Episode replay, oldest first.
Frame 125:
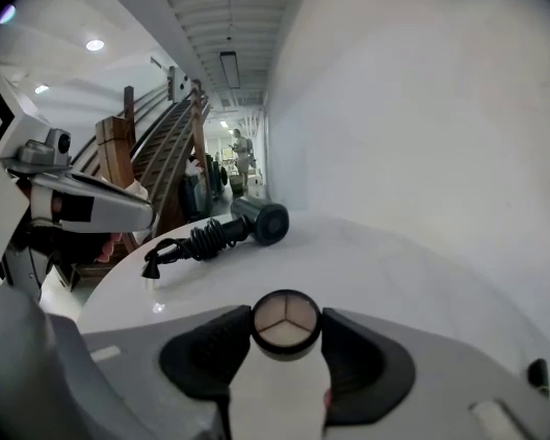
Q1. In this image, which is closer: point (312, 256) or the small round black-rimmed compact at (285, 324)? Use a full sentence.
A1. Looking at point (312, 256) and the small round black-rimmed compact at (285, 324), the camera sits closer to the small round black-rimmed compact at (285, 324).

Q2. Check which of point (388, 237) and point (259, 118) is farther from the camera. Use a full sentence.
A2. Of the pair point (388, 237) and point (259, 118), the one farther out is point (259, 118).

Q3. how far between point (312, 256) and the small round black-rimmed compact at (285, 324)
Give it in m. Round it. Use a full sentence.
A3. Between point (312, 256) and the small round black-rimmed compact at (285, 324), the distance is 0.15 meters.

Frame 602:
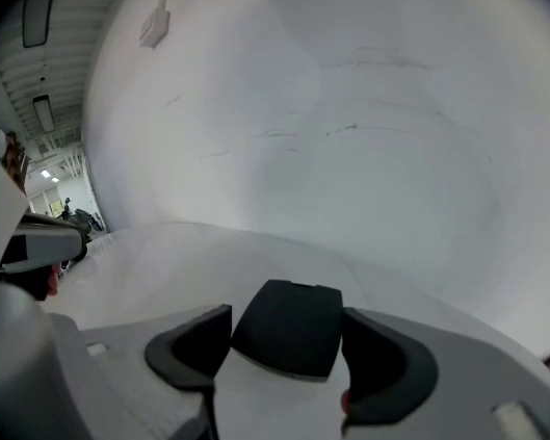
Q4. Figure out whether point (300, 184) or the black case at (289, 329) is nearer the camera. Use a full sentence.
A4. In the depth comparison of the black case at (289, 329) and point (300, 184), the closer one is the black case at (289, 329).

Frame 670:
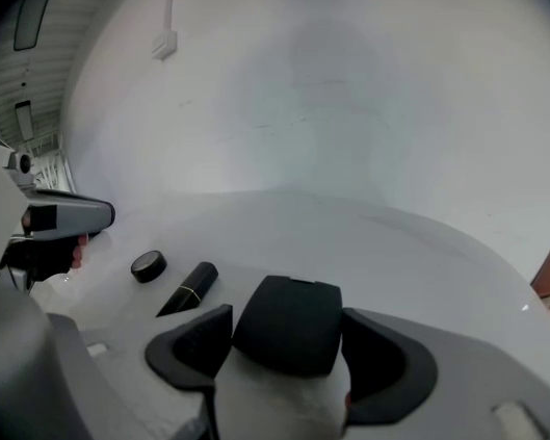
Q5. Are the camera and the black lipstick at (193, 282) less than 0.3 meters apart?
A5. yes

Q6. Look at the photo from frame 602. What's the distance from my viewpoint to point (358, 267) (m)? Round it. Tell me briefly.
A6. Point (358, 267) appears at a camera distance of 0.20 meters.

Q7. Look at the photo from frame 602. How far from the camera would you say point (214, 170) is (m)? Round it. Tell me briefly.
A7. Point (214, 170) sits 0.31 meters from the camera.

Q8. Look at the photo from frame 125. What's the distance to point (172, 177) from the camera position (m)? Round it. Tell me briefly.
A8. Along the camera's viewing axis, point (172, 177) is 1.78 meters out.

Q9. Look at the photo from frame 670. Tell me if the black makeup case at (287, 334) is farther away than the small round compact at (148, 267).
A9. no

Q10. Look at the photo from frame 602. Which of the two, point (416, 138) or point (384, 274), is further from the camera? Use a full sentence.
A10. Seen from the camera, of point (416, 138) and point (384, 274) the further one is point (384, 274).

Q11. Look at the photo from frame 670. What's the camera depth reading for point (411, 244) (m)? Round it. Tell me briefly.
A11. The distance between the lens and point (411, 244) is 0.16 meters.

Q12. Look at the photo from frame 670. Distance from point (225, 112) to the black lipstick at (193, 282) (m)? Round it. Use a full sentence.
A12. Measured point to point, the black lipstick at (193, 282) and point (225, 112) are 0.45 meters apart.

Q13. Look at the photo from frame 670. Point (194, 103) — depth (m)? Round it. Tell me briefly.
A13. The z-distance from the camera to point (194, 103) is 0.41 meters.

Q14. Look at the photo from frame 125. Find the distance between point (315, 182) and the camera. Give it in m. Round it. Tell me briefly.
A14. The distance from the camera to point (315, 182) is 0.85 meters.

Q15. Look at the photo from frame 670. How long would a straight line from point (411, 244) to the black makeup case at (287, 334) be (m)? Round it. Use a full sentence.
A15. The vector from point (411, 244) to the black makeup case at (287, 334) has a length of 0.19 meters.

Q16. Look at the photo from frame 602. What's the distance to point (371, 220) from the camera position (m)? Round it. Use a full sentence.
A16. Seen from the camera, point (371, 220) lies at a depth of 0.20 meters.

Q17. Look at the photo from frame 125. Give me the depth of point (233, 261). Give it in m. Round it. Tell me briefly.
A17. The depth of point (233, 261) is 0.23 meters.

